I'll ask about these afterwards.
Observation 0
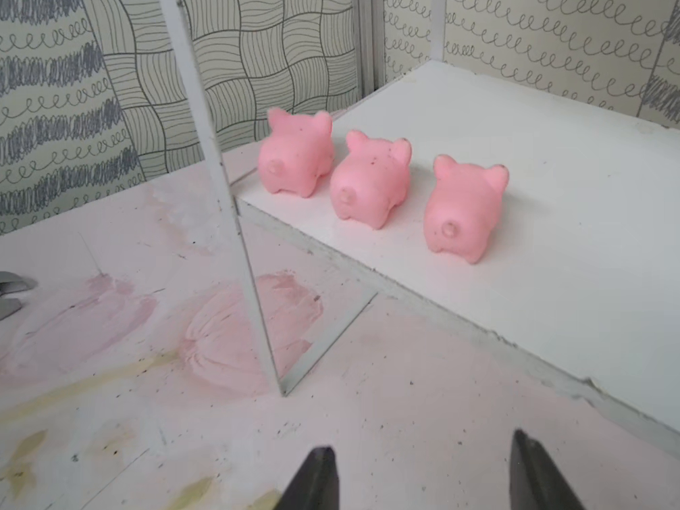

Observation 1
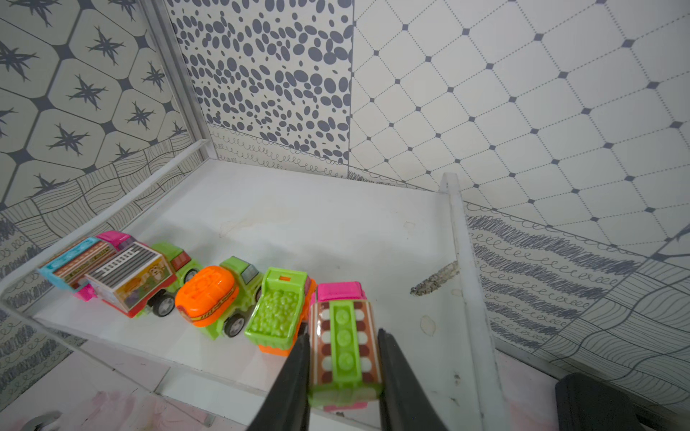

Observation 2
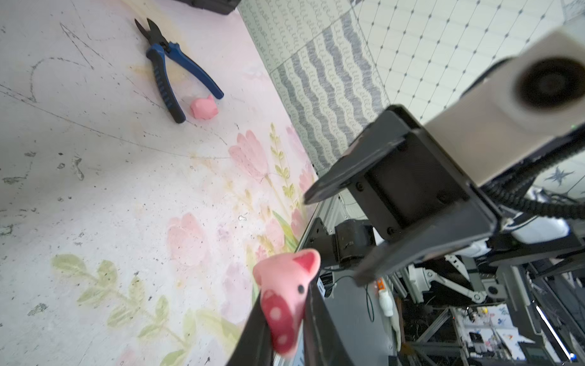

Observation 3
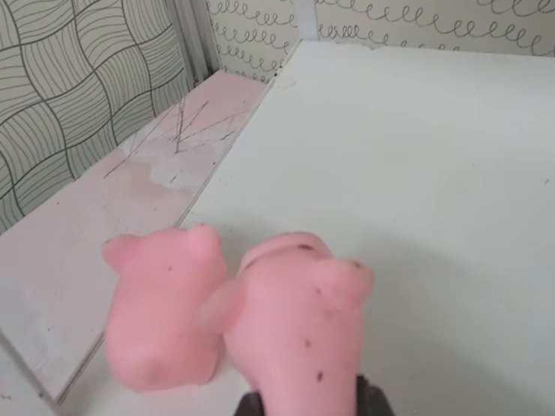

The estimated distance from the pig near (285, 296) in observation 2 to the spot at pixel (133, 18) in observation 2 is 42 cm.
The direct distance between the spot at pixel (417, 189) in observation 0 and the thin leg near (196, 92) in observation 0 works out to 10 cm.
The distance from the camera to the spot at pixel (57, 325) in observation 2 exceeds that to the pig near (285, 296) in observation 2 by 10 cm.
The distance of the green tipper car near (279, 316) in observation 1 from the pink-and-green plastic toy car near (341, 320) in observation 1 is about 5 cm.
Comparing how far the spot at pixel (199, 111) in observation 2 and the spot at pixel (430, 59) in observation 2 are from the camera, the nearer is the spot at pixel (199, 111) in observation 2.
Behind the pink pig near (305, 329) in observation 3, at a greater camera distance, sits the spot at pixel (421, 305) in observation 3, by 6 cm.
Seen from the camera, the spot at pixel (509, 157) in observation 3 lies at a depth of 18 cm.
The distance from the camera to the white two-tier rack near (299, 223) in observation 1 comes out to 22 cm.
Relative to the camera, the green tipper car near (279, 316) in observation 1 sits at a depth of 13 cm.
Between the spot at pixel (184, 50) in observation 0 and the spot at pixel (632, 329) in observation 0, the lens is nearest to the spot at pixel (632, 329) in observation 0.
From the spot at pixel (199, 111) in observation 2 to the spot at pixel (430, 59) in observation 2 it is 56 cm.
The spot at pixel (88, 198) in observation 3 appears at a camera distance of 46 cm.
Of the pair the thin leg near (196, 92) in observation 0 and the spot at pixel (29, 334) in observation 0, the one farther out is the spot at pixel (29, 334) in observation 0.
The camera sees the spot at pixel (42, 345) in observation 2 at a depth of 16 cm.
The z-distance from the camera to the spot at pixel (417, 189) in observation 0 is 22 cm.
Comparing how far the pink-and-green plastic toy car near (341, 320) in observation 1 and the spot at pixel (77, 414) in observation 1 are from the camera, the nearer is the pink-and-green plastic toy car near (341, 320) in observation 1.
